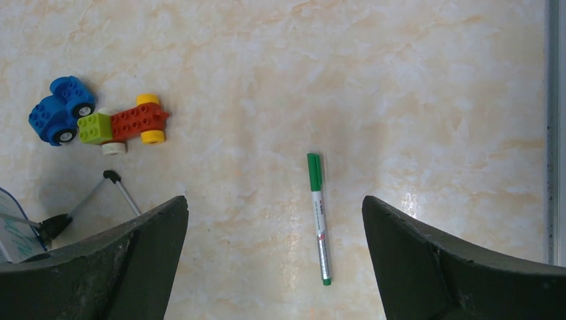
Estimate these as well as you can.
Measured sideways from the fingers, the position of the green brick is 8.9 in left.
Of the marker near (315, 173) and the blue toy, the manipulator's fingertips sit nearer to the marker.
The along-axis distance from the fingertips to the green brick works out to 7.1 in.
